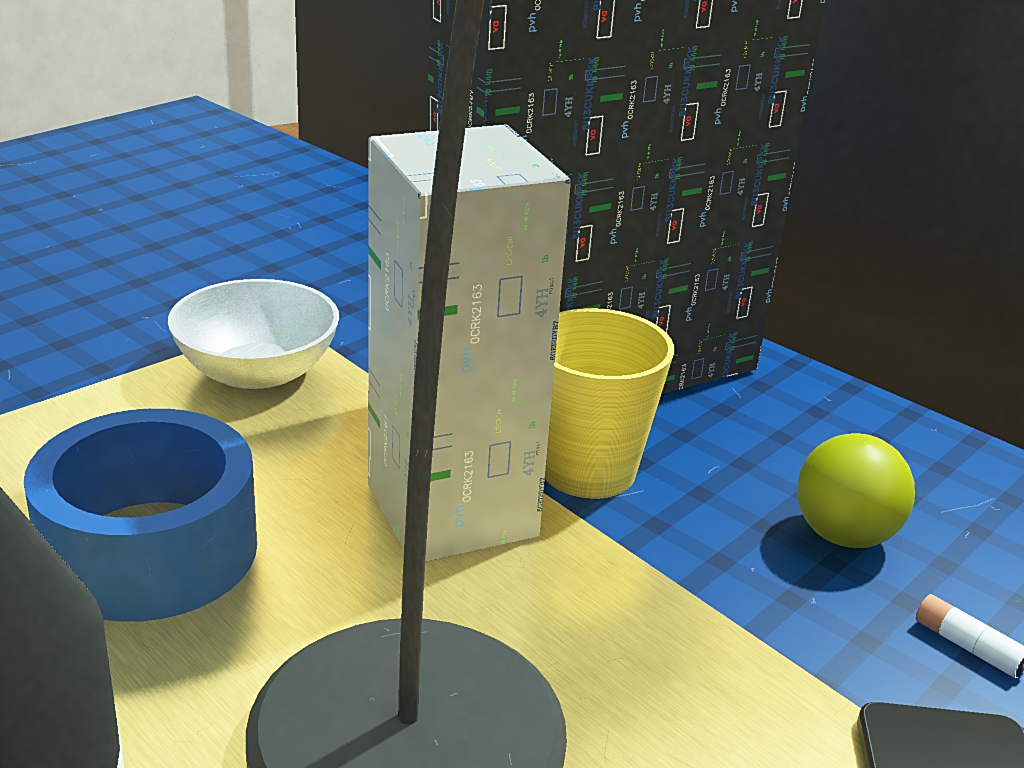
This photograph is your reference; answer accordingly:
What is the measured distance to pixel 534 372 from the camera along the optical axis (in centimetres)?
57.6

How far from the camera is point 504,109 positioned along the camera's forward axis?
0.603 meters

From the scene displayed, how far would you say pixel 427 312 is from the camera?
1.330 feet

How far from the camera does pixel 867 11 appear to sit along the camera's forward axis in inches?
32.86

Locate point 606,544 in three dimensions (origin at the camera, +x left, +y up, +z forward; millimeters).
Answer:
(-47, -79, 628)

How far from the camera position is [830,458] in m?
0.618

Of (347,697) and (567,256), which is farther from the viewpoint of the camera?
(567,256)

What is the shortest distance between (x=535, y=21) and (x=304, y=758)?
1.112 feet

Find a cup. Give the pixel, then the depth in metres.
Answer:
[603,407], 0.625 metres

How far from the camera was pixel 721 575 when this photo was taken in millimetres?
616

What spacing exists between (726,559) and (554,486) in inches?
3.90

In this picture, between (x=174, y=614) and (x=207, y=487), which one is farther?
(x=207, y=487)

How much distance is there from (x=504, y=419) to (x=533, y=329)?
4.6 centimetres

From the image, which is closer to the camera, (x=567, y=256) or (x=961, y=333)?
(x=567, y=256)

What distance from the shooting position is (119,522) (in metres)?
0.543

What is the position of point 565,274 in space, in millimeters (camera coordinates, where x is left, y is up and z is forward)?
(-28, 58, 671)

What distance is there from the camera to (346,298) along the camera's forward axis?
2.755ft

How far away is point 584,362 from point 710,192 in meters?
0.116
